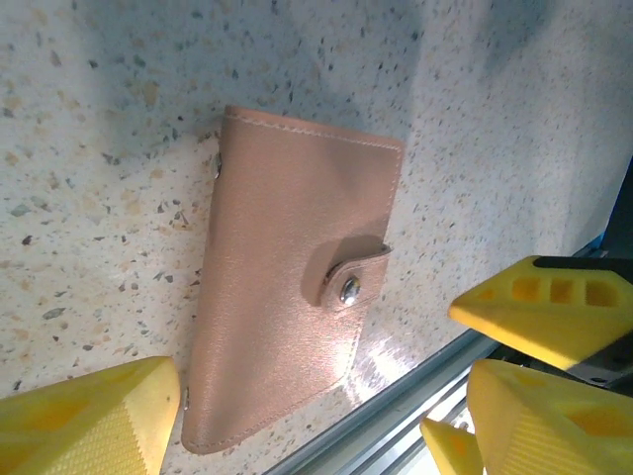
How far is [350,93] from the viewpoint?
139 mm

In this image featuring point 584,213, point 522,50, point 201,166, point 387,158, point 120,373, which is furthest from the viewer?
point 584,213

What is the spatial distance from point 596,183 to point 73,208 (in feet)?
1.716

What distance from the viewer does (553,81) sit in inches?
10.31

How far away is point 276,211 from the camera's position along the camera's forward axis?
0.347 feet

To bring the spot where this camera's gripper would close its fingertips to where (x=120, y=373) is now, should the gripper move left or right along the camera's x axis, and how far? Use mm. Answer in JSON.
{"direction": "left", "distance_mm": 42}

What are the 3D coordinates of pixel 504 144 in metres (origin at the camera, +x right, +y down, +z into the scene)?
(0.119, -0.058, 0.241)

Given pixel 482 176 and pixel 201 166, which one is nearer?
pixel 201 166

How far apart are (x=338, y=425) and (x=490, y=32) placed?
0.720 feet

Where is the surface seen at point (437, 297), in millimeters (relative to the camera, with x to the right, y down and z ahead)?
(77, 38, 243)

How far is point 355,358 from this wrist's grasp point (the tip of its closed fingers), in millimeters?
111

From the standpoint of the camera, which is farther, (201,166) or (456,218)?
(456,218)

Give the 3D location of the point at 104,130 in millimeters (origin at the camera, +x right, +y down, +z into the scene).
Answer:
(-50, -25, 90)

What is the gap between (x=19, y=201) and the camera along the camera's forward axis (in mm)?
83

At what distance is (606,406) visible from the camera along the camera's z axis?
0.068m

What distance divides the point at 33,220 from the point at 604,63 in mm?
418

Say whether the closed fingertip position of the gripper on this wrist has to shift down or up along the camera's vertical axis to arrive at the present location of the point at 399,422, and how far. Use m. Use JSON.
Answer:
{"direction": "down", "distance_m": 0.092}

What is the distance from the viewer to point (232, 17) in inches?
4.02

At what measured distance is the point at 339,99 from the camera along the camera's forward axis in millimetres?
137

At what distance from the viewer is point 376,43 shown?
0.459 ft

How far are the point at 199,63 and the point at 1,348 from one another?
84 mm

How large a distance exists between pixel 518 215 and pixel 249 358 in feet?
0.848

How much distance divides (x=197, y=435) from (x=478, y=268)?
0.732 feet

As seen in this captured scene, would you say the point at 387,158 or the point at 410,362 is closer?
the point at 387,158

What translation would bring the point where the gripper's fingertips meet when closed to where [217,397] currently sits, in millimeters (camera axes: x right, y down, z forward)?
(-31, 14, 21)

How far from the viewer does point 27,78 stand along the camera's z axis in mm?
78

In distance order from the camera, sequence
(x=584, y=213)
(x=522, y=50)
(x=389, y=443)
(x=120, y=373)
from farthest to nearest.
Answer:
(x=584, y=213) > (x=389, y=443) > (x=522, y=50) > (x=120, y=373)
